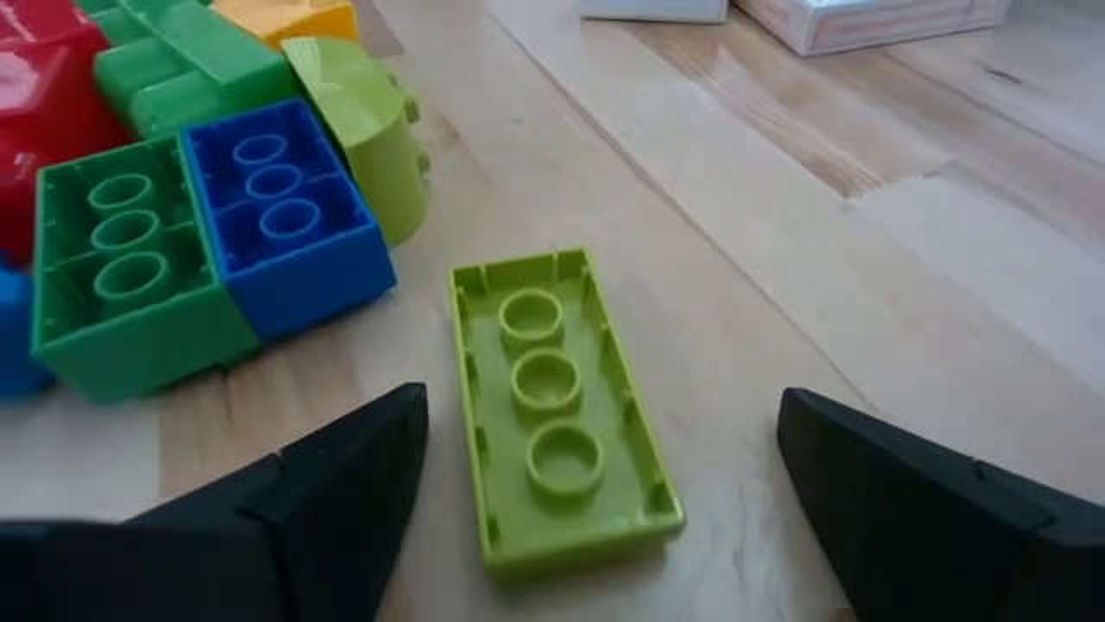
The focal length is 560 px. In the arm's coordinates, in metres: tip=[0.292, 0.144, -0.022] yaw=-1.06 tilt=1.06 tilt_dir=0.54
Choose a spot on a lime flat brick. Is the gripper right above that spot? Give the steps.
Lime flat brick: pixel (560, 410)
Going straight down, the gripper lands at: (606, 408)
Error right in the image: about -0.010 m
Error up in the image: about -0.003 m
Image right, in the arm's axes = (cos(yaw), sin(yaw)) = (cos(-1.06), sin(-1.06)) = (0.489, -0.872)
Image up, in the arm's axes = (-sin(yaw), cos(yaw)) = (0.872, 0.489)
Move = error right * image right + error up * image up = -0.010 * (0.489, -0.872) + (-0.003) * (0.872, 0.489) = (-0.008, 0.007) m
Target = tip + move = (0.292, 0.144) + (-0.008, 0.007) = (0.284, 0.151) m
Distance to move = sqrt((-0.008)^2 + 0.007^2) = 0.011 m
Lined up (within 0.02 m)? 0.011 < 0.02, so yes
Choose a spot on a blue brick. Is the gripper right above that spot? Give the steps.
Blue brick: pixel (284, 211)
Going straight down, the gripper lands at: (606, 408)
Error right in the image: about -0.066 m
Error up in the image: about 0.034 m
Image right, in the arm's axes = (cos(yaw), sin(yaw)) = (cos(-1.06), sin(-1.06)) = (0.489, -0.872)
Image up, in the arm's axes = (-sin(yaw), cos(yaw)) = (0.872, 0.489)
Move = error right * image right + error up * image up = -0.066 * (0.489, -0.872) + 0.034 * (0.872, 0.489) = (-0.003, 0.074) m
Target = tip + move = (0.292, 0.144) + (-0.003, 0.074) = (0.289, 0.218) m
Distance to move = sqrt((-0.003)^2 + 0.074^2) = 0.074 m
Lined up (within 0.02 m)? 0.074 >= 0.02, so no
